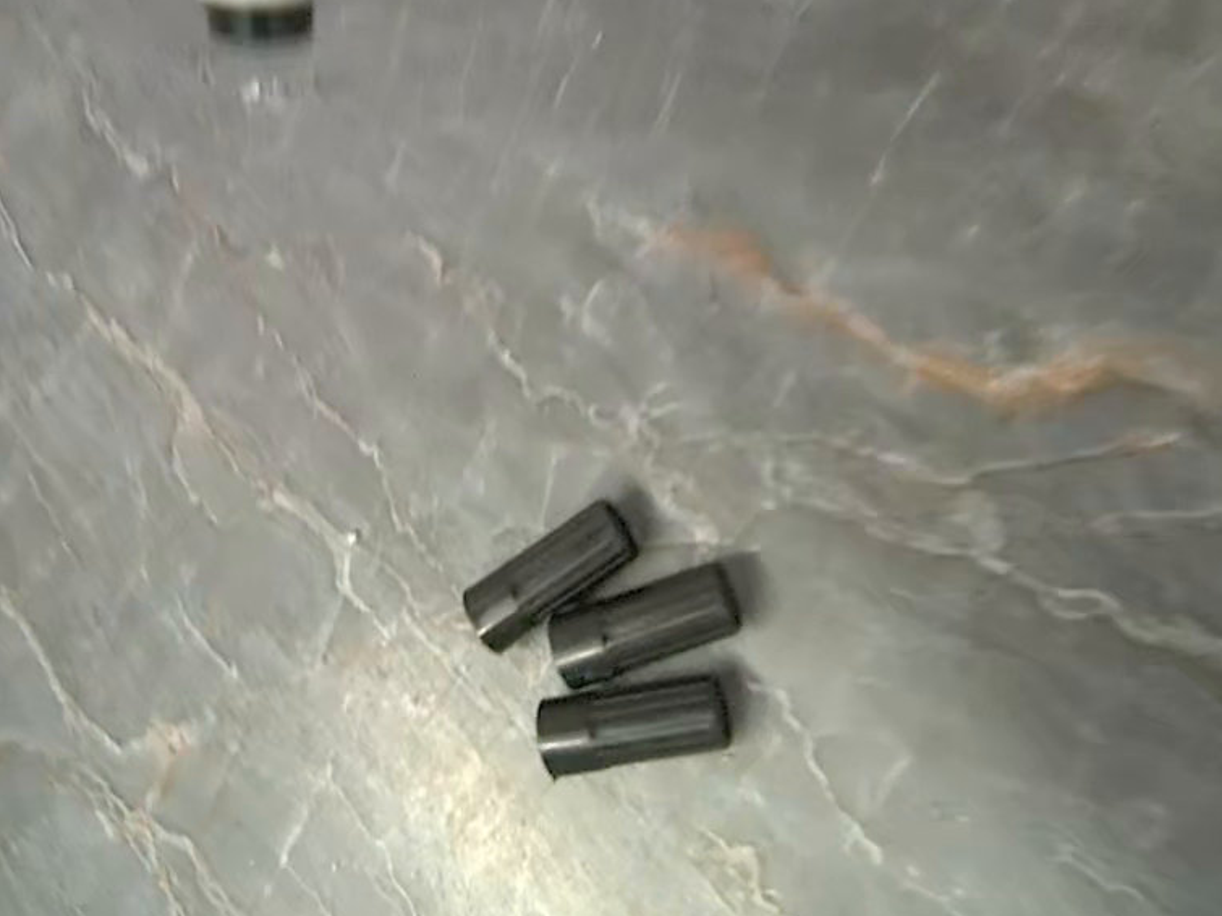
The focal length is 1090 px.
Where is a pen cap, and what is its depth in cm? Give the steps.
Pixel: (670, 617)
Edges: (553, 656), (734, 595)
Apparent span = √((734 - 553)² + (656 - 595)²) = 191 px
Real span ≈ 3.5 cm
Distance from the camera = focal length · real span / apparent span = 1090 · 3.5 / 191 = 20.0 cm
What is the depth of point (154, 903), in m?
0.25
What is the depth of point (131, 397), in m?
0.28
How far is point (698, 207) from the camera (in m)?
0.22
